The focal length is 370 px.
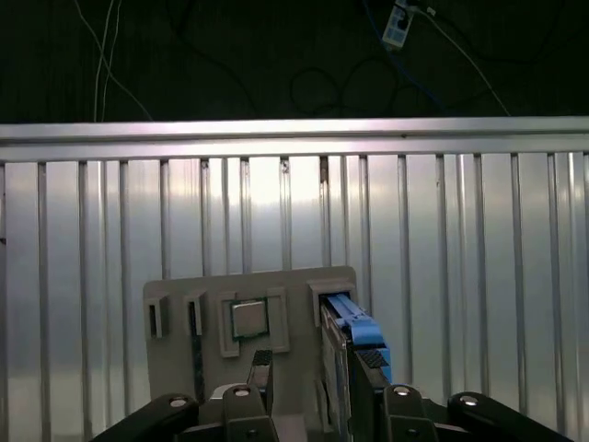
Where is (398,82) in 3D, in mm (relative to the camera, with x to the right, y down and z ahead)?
(363, -486, 1239)

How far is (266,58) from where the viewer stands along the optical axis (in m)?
1.21

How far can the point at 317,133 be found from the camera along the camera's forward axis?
36.9 cm

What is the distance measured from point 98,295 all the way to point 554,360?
18.48 inches

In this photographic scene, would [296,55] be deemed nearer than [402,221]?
No

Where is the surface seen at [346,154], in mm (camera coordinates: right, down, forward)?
(55, -72, 372)

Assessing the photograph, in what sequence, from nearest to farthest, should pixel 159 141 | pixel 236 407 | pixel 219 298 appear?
1. pixel 236 407
2. pixel 219 298
3. pixel 159 141

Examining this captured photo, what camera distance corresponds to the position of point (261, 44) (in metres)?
1.21

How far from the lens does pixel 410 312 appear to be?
14.61 inches

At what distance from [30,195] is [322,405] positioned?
0.35m

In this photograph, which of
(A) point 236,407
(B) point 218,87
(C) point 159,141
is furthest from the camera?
(B) point 218,87

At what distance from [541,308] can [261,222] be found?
0.997 feet

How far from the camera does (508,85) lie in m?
1.26

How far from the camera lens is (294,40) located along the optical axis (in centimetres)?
121.8

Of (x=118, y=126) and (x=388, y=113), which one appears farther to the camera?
(x=388, y=113)

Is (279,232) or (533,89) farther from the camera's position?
(533,89)

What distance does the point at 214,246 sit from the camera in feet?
1.19

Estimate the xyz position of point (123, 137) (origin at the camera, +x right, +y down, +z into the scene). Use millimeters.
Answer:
(-168, -87, 361)

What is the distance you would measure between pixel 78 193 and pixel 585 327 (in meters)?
0.54

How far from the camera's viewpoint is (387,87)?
4.056ft

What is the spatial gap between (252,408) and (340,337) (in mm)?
137

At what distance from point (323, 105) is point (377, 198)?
93.0 centimetres

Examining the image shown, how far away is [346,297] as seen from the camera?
0.31 metres
